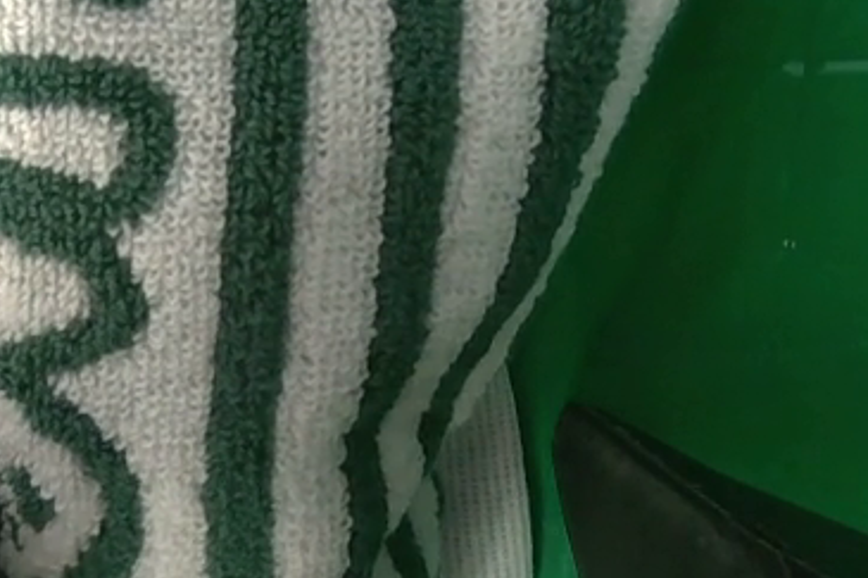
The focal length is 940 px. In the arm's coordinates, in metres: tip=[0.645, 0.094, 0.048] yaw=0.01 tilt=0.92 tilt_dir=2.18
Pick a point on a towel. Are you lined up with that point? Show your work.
Towel: pixel (258, 24)
Spot straight below the gripper: (286, 424)
Error right in the picture ≈ 0.032 m, after correcting for the viewing angle (in raw pixels, the point is left of the landing spot)
Error up in the picture ≈ 0.055 m
Picture right, in the arm's axes = (cos(yaw), sin(yaw)) = (cos(0.01), sin(0.01)) = (1.000, 0.010)
Picture up, in the arm's axes = (-sin(yaw), cos(yaw)) = (-0.010, 1.000)
Move = error right × picture right + error up × picture up = 0.032 × (1.000, 0.010) + 0.055 × (-0.010, 1.000) = (0.031, 0.055) m
New position = tip + move = (0.645, 0.094) + (0.031, 0.055) = (0.676, 0.149) m
Length of the move = √(0.031² + 0.055²) = 0.063 m
Lined up (within 0.02 m)? 0.063 ≥ 0.02, so no
